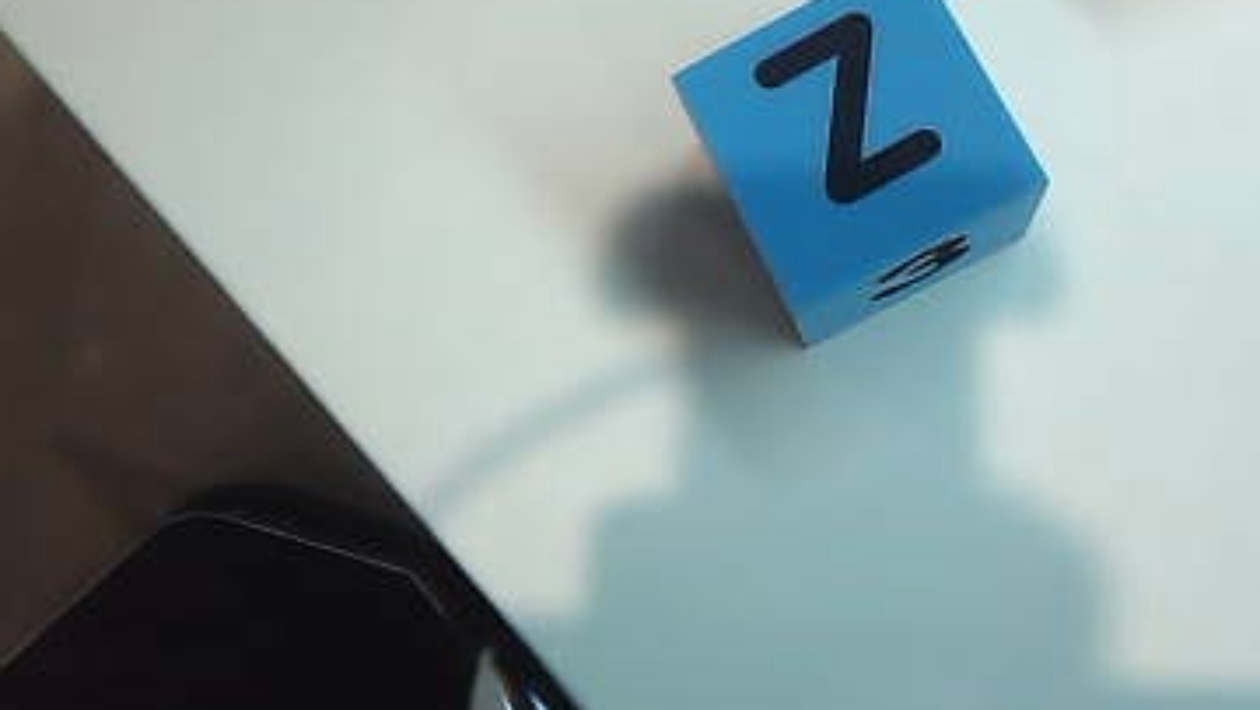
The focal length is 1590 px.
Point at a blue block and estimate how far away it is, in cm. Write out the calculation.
Pixel: (876, 162)
Edges: (739, 212), (987, 81)
Size in pixels = √((987 - 739)² + (212 - 81)²) = 280 px
Real size ≈ 4.9 cm
Distance from the camera = focal length × real size / size in pixels = 1590 × 4.9 / 280 = 27.8 cm
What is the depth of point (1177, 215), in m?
0.32
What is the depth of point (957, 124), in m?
0.28
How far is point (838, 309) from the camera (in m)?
0.29
